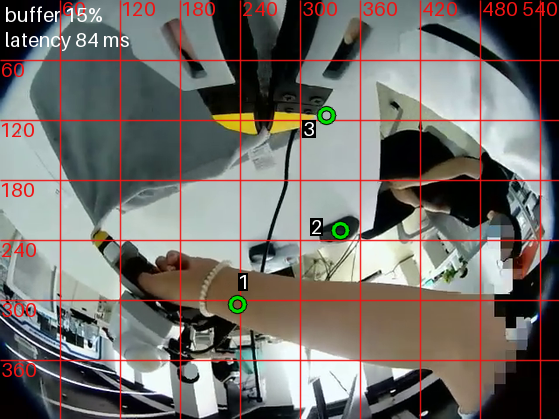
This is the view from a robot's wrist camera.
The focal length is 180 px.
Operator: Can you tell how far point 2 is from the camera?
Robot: That's 37.9 cm.
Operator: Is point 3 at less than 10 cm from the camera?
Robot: No.
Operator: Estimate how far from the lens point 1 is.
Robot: Roughly 13.2 cm.
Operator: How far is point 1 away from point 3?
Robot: About 24.2 cm apart.
